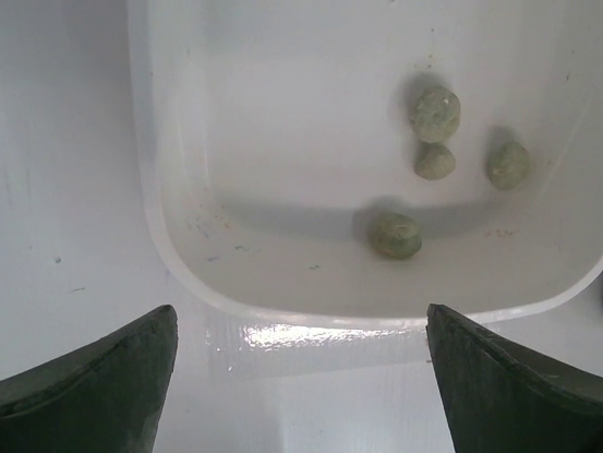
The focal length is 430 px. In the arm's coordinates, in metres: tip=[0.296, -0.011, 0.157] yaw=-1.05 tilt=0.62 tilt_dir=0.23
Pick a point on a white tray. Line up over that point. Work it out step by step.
White tray: pixel (276, 139)
Going straight down, the gripper lands at: (260, 233)
Gap right in the image ≈ 0.012 m
Gap up in the image ≈ 0.060 m
Image right, in the arm's axes = (cos(yaw), sin(yaw)) = (cos(-1.05), sin(-1.05)) = (0.498, -0.867)
Image up, in the arm's axes = (-sin(yaw), cos(yaw)) = (0.867, 0.498)
Move = gap right × image right + gap up × image up = 0.012 × (0.498, -0.867) + 0.060 × (0.867, 0.498) = (0.058, 0.019) m
Target = tip + move = (0.296, -0.011) + (0.058, 0.019) = (0.354, 0.008) m
Length of the move = √(0.058² + 0.019²) = 0.061 m
Lined up before moving (within 0.02 m)? 0.061 ≥ 0.02, so no
